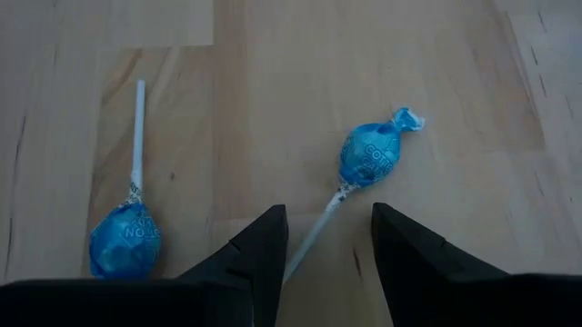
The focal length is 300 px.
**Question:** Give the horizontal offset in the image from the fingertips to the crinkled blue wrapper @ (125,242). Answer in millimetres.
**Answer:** Left 62 millimetres

